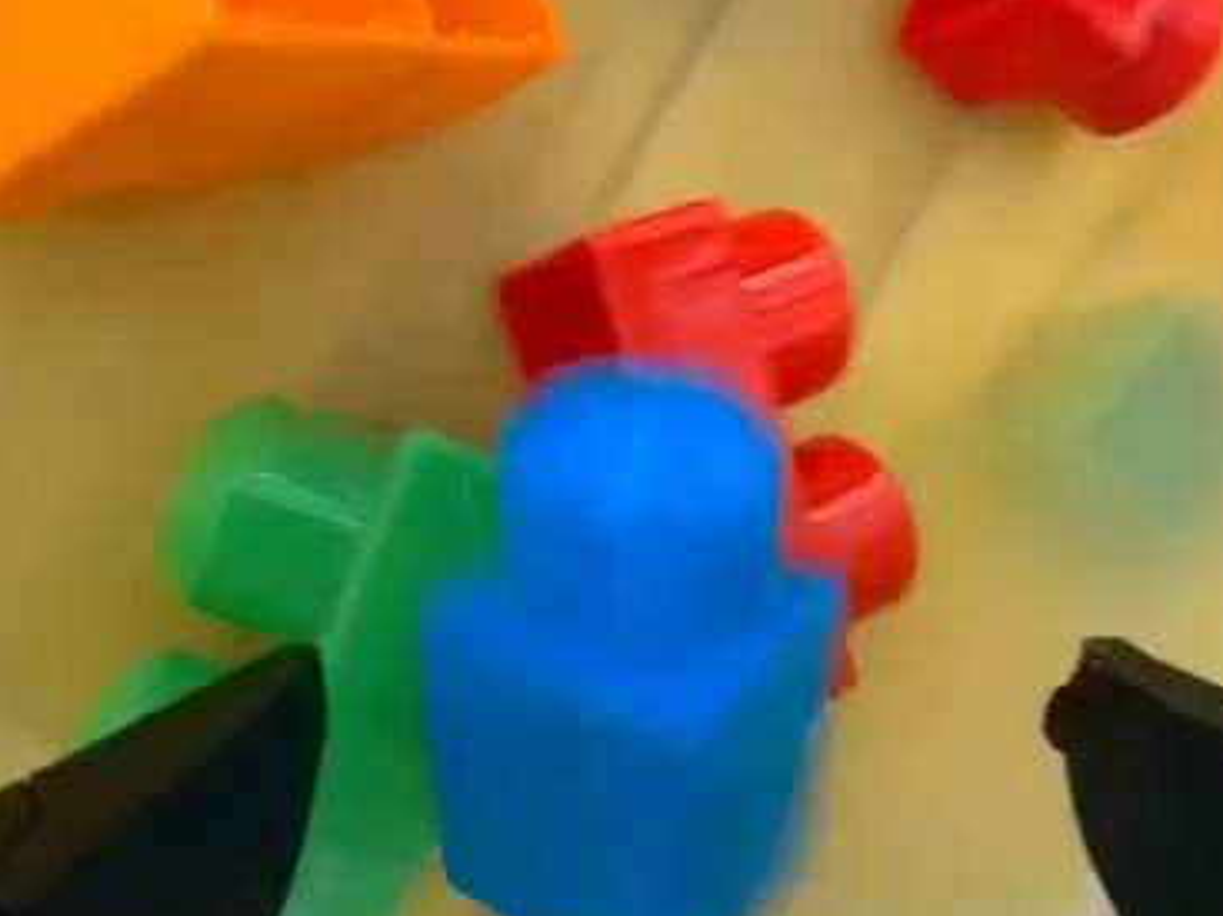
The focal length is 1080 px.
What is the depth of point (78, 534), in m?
0.137
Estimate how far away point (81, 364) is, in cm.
13.7
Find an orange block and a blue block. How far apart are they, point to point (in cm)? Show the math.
Orange block: pixel (108, 38), depth ≈ 9.0 cm
Blue block: pixel (628, 654), depth ≈ 9.5 cm
Offset across the image ≈ 6.8 cm
Depth offset = 9.5 - 9.0 = 0.5 cm
Straight-line distance = sqrt(offset across the image^2 + depth offset^2) = sqrt(6.8^2 + 0.5^2) = 6.8 cm
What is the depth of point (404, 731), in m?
0.111
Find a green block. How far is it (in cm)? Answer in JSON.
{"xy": [331, 514], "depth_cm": 11.5}
